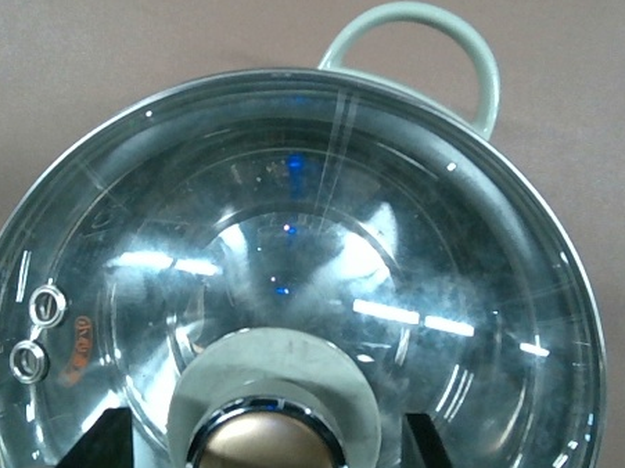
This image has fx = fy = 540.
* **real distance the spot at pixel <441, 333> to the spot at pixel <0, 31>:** 30.2 cm
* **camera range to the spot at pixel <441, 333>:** 22.7 cm
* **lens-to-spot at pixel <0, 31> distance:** 31.4 cm
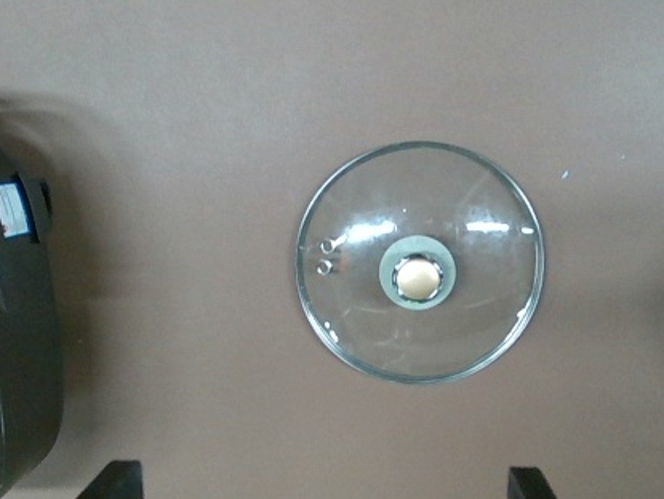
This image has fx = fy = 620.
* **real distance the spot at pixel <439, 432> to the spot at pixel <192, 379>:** 25.9 cm
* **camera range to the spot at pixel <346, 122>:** 58.8 cm
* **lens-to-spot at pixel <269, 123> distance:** 59.6 cm
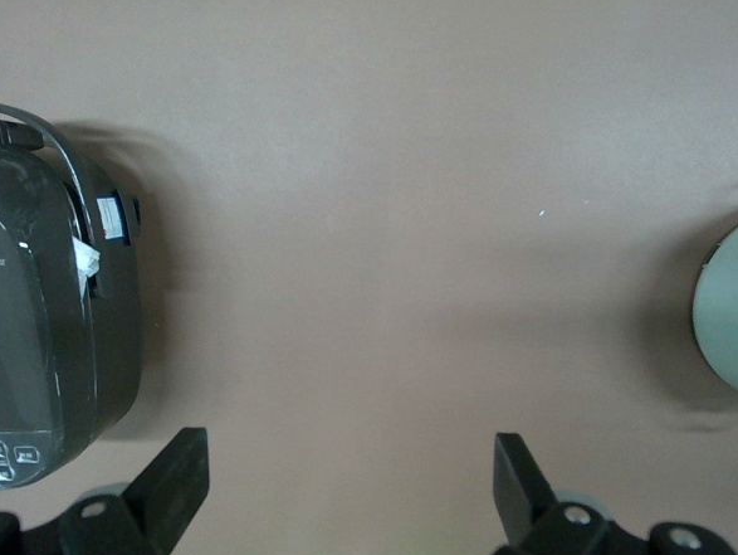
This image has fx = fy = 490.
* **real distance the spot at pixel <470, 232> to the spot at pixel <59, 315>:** 44.6 cm
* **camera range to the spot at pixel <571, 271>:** 59.9 cm
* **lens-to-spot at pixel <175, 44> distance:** 58.1 cm
